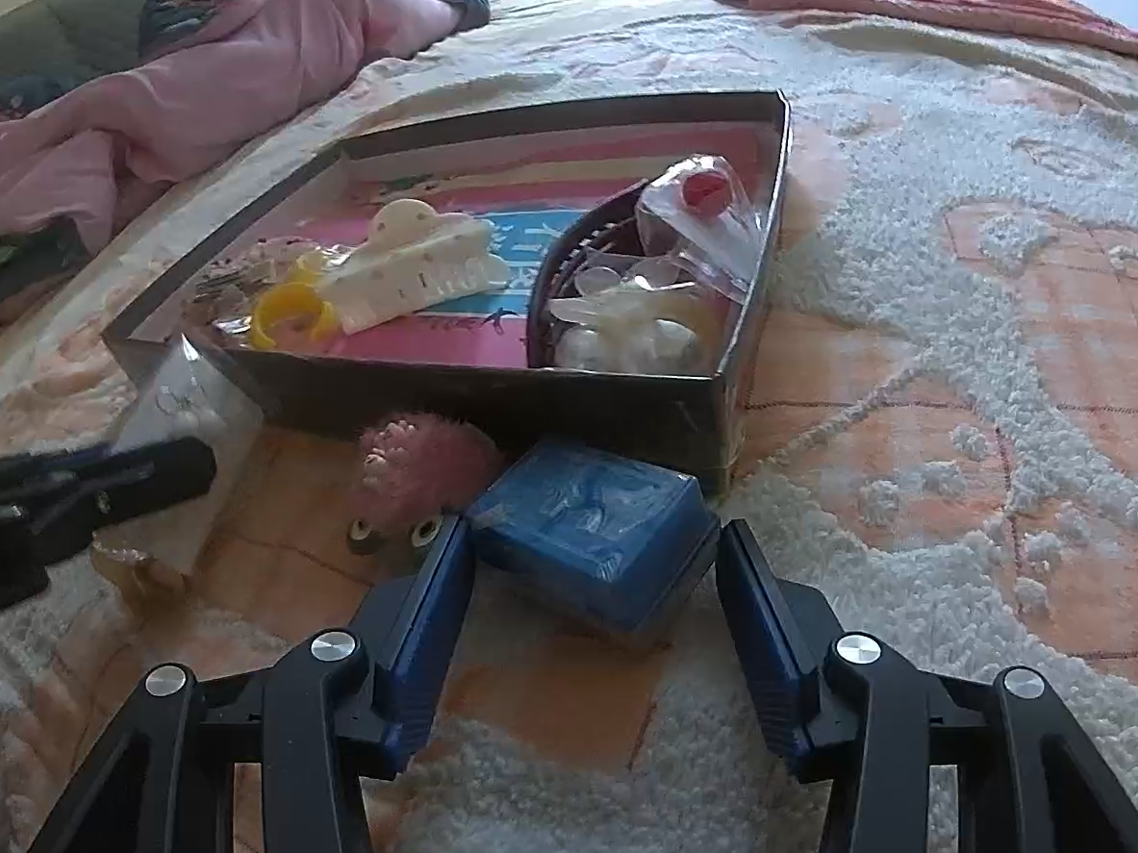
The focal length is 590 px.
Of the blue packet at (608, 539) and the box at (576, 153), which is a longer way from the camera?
box
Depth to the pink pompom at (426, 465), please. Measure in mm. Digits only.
127
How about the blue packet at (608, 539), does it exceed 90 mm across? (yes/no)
no
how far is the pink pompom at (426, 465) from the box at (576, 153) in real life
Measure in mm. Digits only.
245
